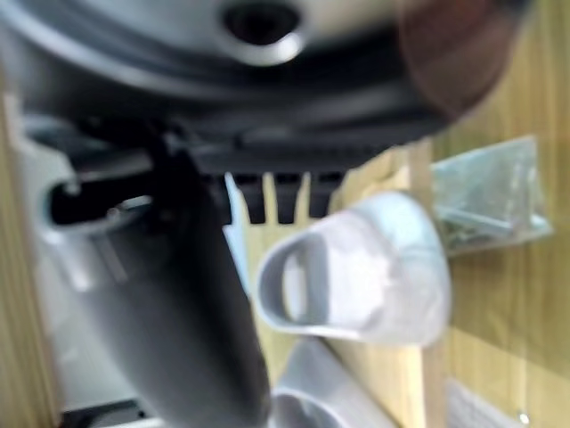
- For pixel (508,383) and pixel (184,360), whose distance to the camera is larger?
- pixel (508,383)
- Which lies at the greater depth: pixel (552,128) or pixel (240,334)?
- pixel (552,128)
- What is the distance between the camera and pixel (367,345)?
- 184 millimetres
